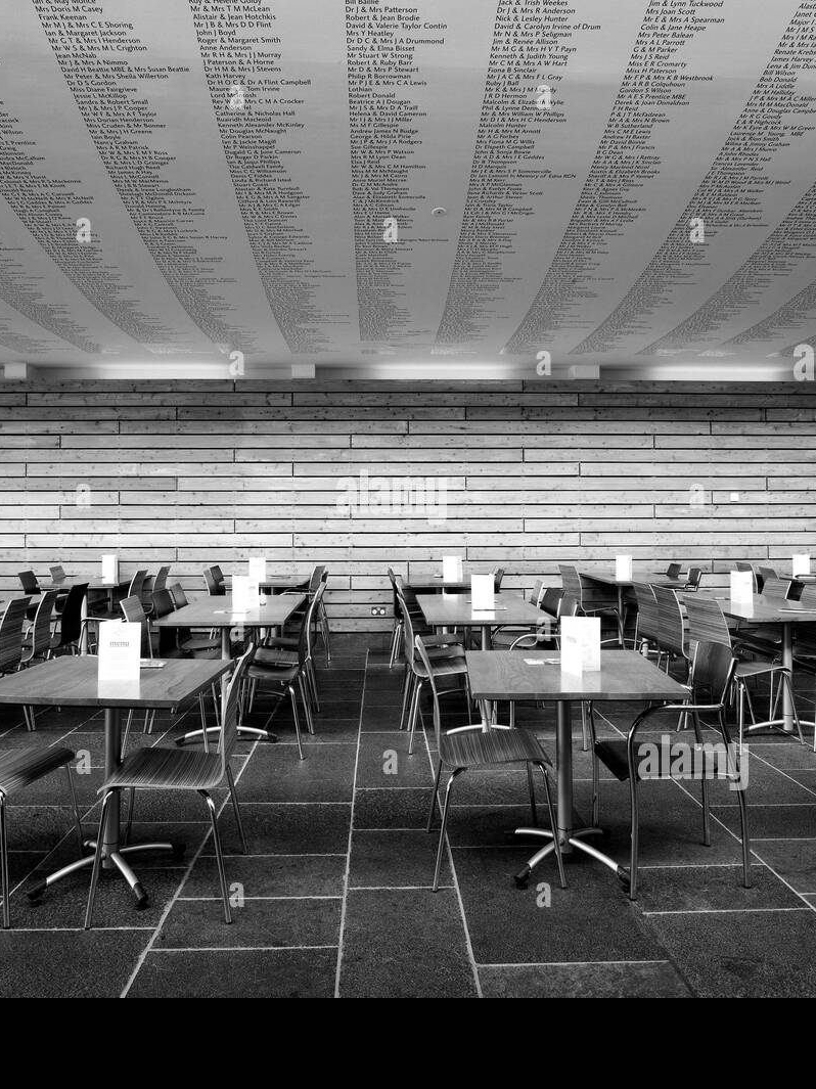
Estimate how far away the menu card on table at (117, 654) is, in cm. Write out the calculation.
Edges: (118, 619), (118, 682)
Actual span ~ 23.7 cm
Apparent span = 682 - 619 = 63 px
Focal length ~ 760 px
Distance from the camera = focal length * actual span / apparent span = 760 * 23.7 / 63 = 285.9 cm
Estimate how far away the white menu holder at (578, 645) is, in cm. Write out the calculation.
Edges: (579, 616), (579, 674)
Actual span ~ 23.1 cm
Apparent span = 674 - 616 = 58 px
Distance from the camera = focal length * actual span / apparent span = 760 * 23.1 / 58 = 302.7 cm
